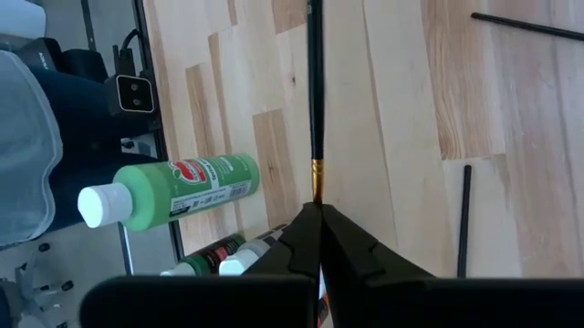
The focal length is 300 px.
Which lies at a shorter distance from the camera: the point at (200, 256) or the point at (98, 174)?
The point at (200, 256).

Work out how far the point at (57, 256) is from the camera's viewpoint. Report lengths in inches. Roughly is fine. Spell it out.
Eighty-nine inches.

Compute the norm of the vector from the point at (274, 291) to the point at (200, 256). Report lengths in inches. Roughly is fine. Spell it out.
Eleven inches.

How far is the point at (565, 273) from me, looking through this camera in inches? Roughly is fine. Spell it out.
Eight inches.

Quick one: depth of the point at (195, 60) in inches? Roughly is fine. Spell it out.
Fourteen inches.

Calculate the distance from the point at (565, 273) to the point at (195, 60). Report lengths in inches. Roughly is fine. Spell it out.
Sixteen inches.

